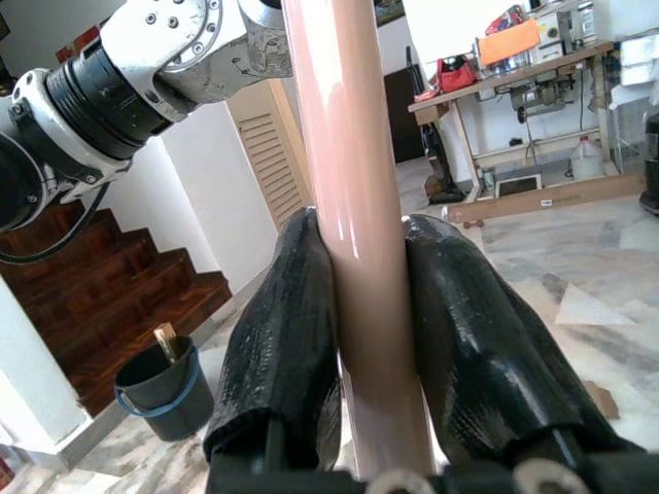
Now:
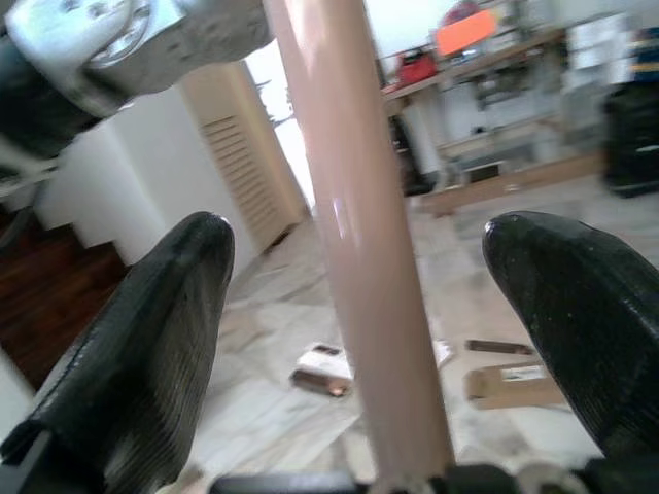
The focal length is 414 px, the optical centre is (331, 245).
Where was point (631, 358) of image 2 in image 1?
on the gripper
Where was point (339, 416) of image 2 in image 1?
hidden
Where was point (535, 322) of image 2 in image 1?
on the gripper
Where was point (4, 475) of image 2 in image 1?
on the gripper
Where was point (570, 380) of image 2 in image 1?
on the gripper
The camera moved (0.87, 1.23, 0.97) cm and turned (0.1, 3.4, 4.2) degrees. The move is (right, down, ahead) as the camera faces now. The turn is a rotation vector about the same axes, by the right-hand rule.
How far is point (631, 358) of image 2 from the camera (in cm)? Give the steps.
Same point in image 1: it moves with the camera, so can't triangulate
Depth by eye ≈ 6.1 cm
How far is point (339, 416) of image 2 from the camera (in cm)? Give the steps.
Same point in image 1: hidden, so can't triangulate
Depth by eye ≈ 115.7 cm
